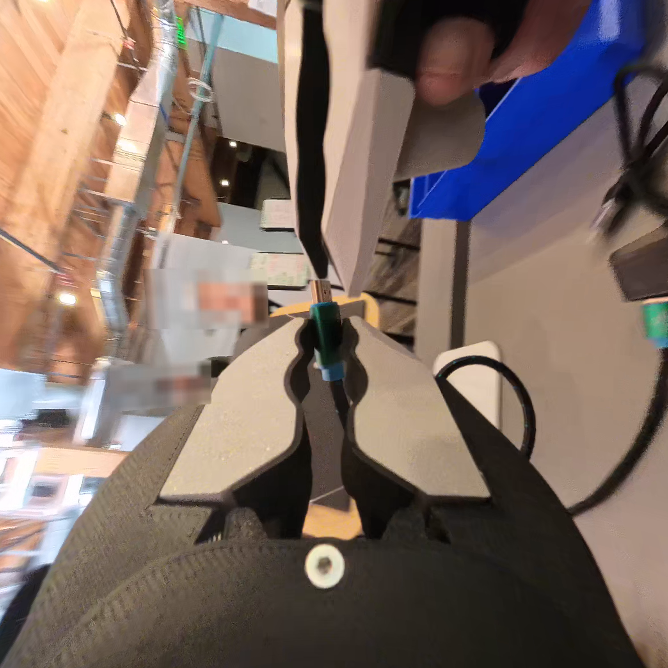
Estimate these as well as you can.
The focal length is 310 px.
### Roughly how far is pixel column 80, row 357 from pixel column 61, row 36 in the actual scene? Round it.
3.12 meters.

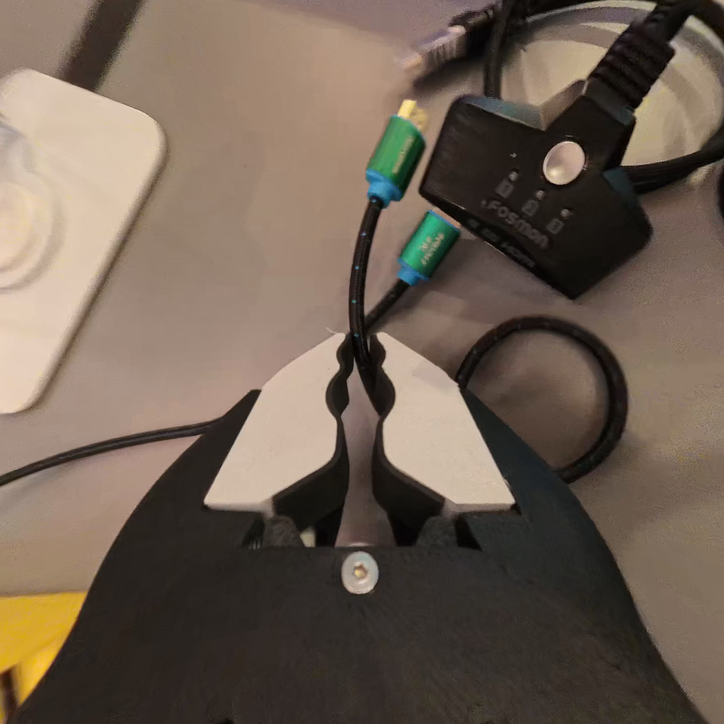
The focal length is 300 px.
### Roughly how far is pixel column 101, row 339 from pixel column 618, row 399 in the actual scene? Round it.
0.30 meters.

